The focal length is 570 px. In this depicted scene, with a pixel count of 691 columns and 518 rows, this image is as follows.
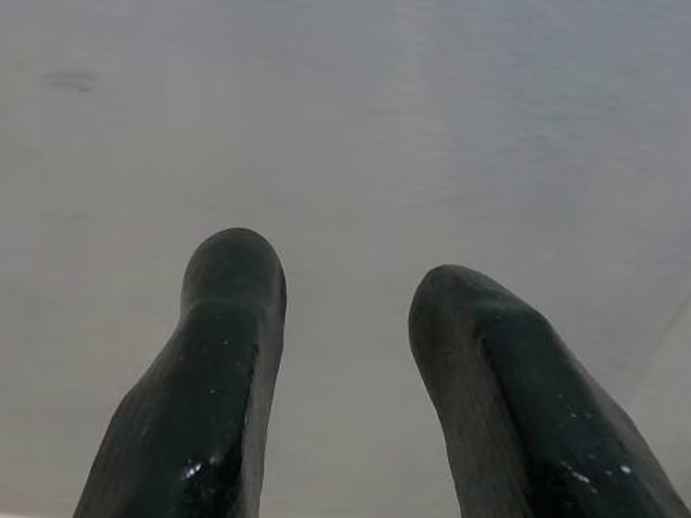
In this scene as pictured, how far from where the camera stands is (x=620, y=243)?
0.441m

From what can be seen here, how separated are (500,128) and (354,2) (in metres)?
0.126

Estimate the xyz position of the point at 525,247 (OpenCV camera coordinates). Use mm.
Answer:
(136, -9, 441)

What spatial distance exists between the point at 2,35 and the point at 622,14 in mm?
379

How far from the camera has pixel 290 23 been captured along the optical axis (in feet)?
1.119

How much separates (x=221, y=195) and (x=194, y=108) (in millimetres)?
67

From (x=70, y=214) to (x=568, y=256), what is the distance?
0.380m

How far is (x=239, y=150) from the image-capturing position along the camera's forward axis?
38.9 cm

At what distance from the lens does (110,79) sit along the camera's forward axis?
14.21 inches

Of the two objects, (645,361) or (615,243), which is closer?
(615,243)

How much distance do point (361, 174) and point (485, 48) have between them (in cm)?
11.3

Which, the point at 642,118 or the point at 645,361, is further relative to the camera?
the point at 645,361

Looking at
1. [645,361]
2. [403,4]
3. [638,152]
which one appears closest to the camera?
[403,4]

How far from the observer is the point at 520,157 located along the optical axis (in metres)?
0.395

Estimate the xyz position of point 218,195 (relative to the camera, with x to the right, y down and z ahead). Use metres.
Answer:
(-0.092, -0.046, 0.410)

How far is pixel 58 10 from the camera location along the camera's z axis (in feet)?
1.101

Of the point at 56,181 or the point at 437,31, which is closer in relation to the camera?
the point at 437,31

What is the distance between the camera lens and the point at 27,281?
458 millimetres

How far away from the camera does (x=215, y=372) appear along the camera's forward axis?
0.202 feet

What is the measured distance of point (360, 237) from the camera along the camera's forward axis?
432 mm

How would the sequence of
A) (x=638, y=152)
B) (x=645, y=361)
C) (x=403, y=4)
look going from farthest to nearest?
1. (x=645, y=361)
2. (x=638, y=152)
3. (x=403, y=4)

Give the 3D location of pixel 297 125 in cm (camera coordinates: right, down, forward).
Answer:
(-3.3, -8.9, 37.9)

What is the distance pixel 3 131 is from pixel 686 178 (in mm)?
476
